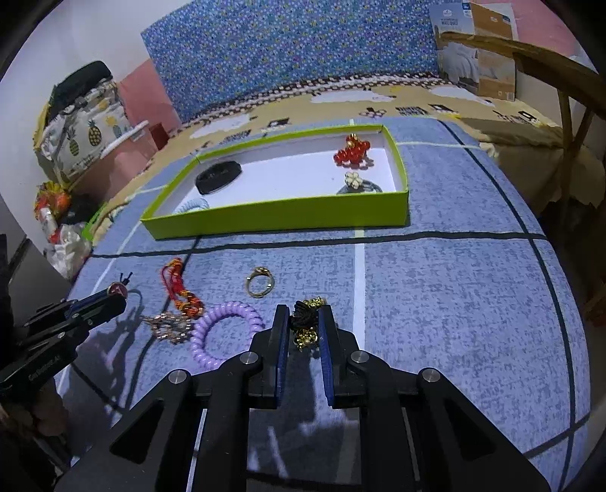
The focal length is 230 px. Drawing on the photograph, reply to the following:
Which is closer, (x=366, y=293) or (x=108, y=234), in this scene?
(x=366, y=293)

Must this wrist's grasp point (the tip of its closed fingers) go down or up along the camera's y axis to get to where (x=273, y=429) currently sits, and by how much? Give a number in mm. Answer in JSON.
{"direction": "down", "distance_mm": 56}

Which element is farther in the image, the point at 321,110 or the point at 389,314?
the point at 321,110

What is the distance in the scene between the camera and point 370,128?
24.6cm

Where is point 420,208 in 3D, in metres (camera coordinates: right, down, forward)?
(0.101, -0.038, 0.177)

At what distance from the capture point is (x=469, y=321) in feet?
0.354

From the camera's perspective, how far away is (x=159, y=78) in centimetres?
96.0

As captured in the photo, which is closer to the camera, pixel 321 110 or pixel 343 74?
pixel 321 110

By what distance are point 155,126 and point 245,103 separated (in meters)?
0.583

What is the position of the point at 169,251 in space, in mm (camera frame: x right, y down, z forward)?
(-140, -3, 220)

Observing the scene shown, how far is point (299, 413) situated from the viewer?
0.102 meters

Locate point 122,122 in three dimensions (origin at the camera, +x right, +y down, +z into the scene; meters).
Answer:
(-0.891, -0.654, 0.759)

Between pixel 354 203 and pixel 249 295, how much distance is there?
0.326 feet

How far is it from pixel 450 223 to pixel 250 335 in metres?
0.170

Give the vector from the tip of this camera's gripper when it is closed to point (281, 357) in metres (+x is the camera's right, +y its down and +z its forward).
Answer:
(-0.008, 0.001, -0.052)

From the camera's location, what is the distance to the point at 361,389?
0.063 meters

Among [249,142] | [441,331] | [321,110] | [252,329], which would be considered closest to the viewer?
[441,331]

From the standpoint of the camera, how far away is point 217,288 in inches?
6.73

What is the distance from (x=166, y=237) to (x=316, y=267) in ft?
0.598

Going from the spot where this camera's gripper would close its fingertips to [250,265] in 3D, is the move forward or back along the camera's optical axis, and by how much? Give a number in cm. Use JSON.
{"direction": "forward", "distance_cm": 4.9}

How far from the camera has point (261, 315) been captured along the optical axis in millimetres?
148

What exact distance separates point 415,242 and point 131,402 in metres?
0.247

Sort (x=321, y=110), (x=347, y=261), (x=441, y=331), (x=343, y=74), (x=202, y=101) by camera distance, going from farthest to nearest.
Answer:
(x=202, y=101)
(x=343, y=74)
(x=321, y=110)
(x=347, y=261)
(x=441, y=331)

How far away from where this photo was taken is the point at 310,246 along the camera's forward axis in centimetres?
17.8

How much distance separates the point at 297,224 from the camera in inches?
7.37

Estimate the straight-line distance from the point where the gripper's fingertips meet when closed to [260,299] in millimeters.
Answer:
40

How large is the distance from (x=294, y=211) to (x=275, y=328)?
0.105 meters
